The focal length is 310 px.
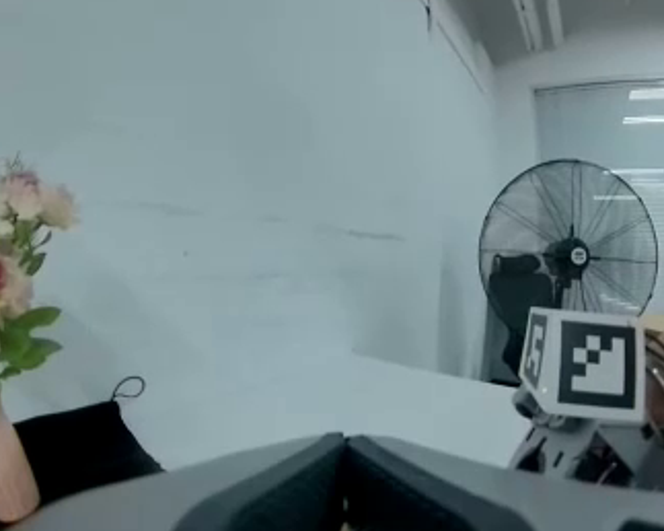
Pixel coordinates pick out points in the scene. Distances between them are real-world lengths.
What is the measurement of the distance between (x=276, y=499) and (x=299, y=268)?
57.1 centimetres

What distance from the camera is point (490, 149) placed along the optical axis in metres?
1.867

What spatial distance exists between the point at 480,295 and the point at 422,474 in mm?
1847

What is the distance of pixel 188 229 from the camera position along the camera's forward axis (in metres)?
0.458

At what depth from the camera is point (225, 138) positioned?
497 millimetres

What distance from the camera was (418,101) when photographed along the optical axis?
104.2cm

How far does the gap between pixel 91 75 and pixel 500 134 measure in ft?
8.334

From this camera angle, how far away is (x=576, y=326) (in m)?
0.151

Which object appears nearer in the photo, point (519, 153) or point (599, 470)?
point (599, 470)

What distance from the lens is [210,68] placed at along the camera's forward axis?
466mm

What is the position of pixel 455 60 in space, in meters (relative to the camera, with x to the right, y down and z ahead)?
(0.627, -1.080, 1.393)

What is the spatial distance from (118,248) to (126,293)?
0.207 feet

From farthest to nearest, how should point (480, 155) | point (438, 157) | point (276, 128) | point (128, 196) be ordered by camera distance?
point (480, 155)
point (438, 157)
point (276, 128)
point (128, 196)

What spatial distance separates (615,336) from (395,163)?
0.862 metres

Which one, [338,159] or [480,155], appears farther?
[480,155]

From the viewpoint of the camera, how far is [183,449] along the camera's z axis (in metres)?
0.338

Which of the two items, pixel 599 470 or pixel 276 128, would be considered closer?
pixel 599 470

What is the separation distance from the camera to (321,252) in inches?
26.90

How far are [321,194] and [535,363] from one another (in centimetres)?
57.0

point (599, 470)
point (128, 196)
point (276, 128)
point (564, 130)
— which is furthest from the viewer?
point (564, 130)

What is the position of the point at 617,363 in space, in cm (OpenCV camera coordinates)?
(16.3, 5.5, 13.2)

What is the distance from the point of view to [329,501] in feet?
0.289

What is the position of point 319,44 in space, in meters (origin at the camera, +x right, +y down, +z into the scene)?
(-0.035, -0.526, 0.656)
